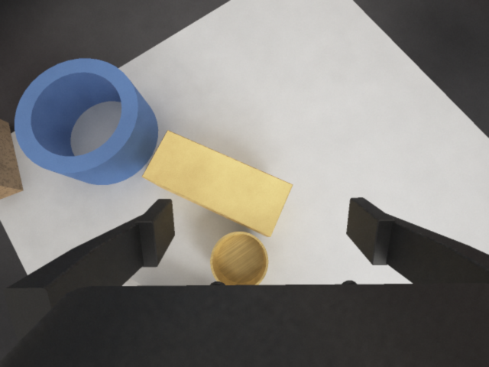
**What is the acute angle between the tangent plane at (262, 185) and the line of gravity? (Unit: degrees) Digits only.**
90

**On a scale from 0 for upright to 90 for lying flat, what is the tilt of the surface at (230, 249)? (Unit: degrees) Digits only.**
90

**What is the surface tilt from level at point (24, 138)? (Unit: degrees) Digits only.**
0

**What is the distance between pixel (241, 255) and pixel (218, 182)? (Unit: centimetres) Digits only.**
7

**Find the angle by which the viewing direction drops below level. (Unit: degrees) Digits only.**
78

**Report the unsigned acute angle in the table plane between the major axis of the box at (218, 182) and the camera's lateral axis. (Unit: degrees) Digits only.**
25

